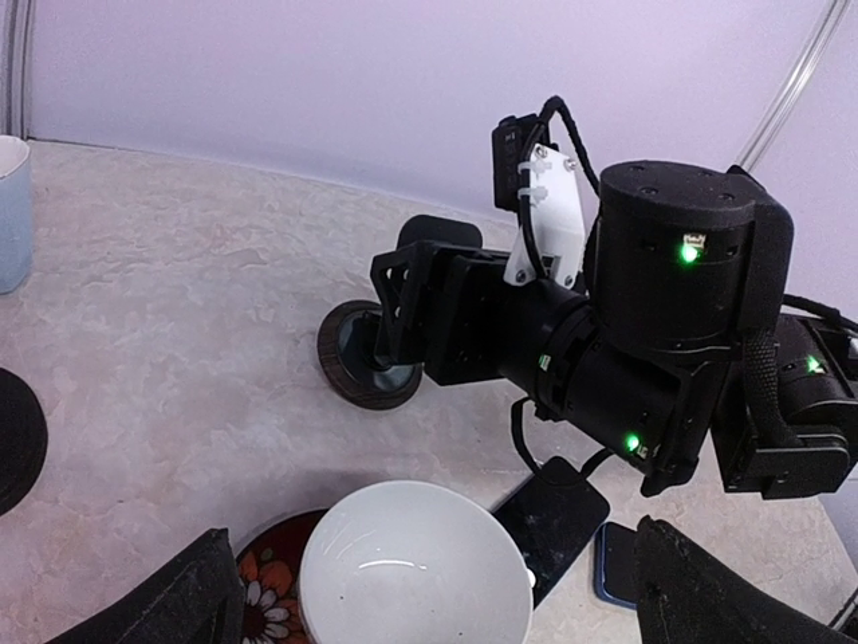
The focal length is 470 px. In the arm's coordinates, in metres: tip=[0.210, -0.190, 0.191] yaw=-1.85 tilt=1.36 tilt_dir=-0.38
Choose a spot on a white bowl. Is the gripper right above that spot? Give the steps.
White bowl: pixel (406, 564)
Going straight down, the gripper lands: below the picture
Gap right in the picture ≈ 0.050 m
Gap up in the picture ≈ 0.061 m
Picture right, in the arm's axes = (cos(yaw), sin(yaw)) = (cos(-1.85), sin(-1.85)) = (-0.276, -0.961)
Picture up, in the arm's axes = (-sin(yaw), cos(yaw)) = (0.961, -0.276)
Move = gap right × picture right + gap up × picture up = 0.050 × (-0.276, -0.961) + 0.061 × (0.961, -0.276) = (0.045, -0.065) m
New position = tip + move = (0.210, -0.190) + (0.045, -0.065) = (0.255, -0.255) m
Length of the move = √(0.045² + (-0.065)²) = 0.079 m
Lined up (within 0.02 m)? 0.079 ≥ 0.02, so no
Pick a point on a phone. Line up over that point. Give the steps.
Phone: pixel (550, 519)
Going straight down, the gripper lands: below the picture
Gap right in the picture ≈ 0.172 m
Gap up in the picture ≈ 0.118 m
Picture right, in the arm's axes = (cos(yaw), sin(yaw)) = (cos(-1.85), sin(-1.85)) = (-0.276, -0.961)
Picture up, in the arm's axes = (-sin(yaw), cos(yaw)) = (0.961, -0.276)
Move = gap right × picture right + gap up × picture up = 0.172 × (-0.276, -0.961) + 0.118 × (0.961, -0.276) = (0.066, -0.198) m
New position = tip + move = (0.210, -0.190) + (0.066, -0.198) = (0.276, -0.388) m
Length of the move = √(0.066² + (-0.198)²) = 0.209 m
Lined up to begin with (within 0.02 m)? 0.209 ≥ 0.02, so no
